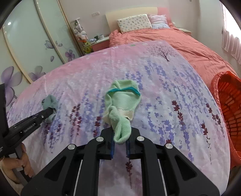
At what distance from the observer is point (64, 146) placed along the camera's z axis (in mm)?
123

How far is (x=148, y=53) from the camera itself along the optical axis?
24.4 cm

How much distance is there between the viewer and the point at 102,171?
0.091 m

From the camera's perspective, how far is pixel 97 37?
168.2 centimetres

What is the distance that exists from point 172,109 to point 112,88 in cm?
10.6

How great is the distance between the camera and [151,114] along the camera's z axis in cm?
12.8

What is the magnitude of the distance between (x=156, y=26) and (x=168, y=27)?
0.952 feet

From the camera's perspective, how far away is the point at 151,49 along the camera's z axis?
10.16 inches

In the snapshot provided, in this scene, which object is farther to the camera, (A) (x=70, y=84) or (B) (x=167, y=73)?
(A) (x=70, y=84)

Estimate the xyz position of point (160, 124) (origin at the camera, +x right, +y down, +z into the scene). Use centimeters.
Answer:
(5.5, 3.6, 11.4)

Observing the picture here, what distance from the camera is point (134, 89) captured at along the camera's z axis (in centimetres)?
15.1

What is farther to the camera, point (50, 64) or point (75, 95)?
point (50, 64)

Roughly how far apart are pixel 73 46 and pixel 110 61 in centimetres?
202.6

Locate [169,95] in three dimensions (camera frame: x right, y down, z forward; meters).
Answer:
(0.083, -0.005, 0.140)

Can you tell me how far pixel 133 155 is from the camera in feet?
0.207

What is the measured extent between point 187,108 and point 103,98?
0.476 feet

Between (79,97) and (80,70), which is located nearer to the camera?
(79,97)
